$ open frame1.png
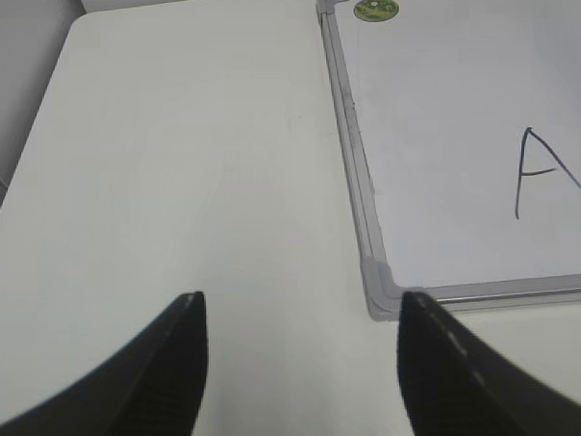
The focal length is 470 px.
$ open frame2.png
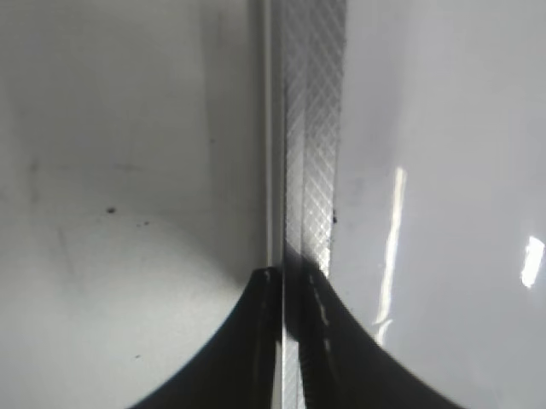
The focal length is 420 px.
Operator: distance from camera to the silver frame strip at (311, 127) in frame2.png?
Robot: Close to 10.0 centimeters.
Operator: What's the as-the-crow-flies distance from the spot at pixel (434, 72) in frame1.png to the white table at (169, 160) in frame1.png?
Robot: About 29.8 centimeters.
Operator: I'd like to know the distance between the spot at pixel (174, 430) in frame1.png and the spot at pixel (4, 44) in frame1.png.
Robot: The distance is about 57.3 centimeters.
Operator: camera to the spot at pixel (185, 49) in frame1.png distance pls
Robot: Somewhere near 59.3 centimeters.
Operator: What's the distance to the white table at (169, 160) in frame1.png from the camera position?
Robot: Its depth is about 47.9 centimeters.
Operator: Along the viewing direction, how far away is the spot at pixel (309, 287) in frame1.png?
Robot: 37.9 centimeters.
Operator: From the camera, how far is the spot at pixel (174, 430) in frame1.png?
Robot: 9.5 centimeters, roughly.
